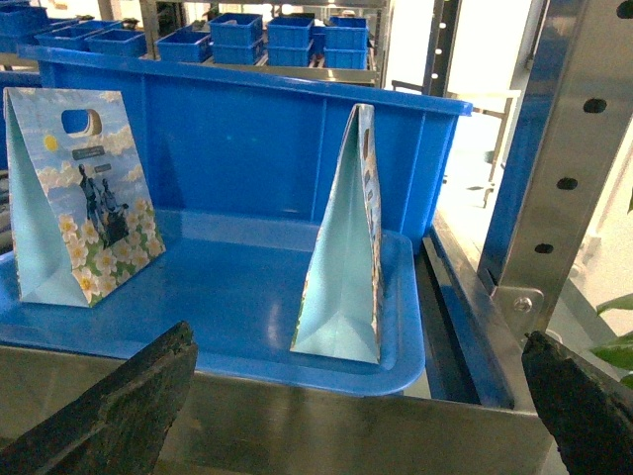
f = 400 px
The horizontal offset in the image from the tool tip to the blue tray at (x=229, y=274) is 0.101 metres to the left.
With the gripper as reference, the flower gift bag at (x=84, y=228) sits to the left.
